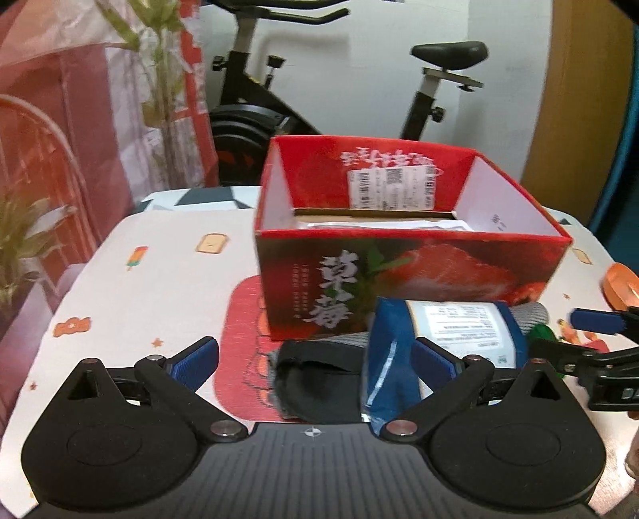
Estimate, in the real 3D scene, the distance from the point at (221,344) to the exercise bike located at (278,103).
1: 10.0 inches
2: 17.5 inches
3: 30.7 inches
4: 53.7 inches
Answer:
3
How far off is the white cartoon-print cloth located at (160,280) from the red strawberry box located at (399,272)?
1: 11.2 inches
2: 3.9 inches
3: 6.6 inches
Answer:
1
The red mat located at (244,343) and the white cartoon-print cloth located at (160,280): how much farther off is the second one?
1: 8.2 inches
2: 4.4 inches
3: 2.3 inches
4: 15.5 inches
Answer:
3
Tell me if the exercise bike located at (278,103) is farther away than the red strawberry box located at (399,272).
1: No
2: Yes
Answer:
2
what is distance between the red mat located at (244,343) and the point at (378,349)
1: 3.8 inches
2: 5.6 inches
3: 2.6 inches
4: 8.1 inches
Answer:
2
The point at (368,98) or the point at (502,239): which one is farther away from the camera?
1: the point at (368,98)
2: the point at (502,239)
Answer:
1
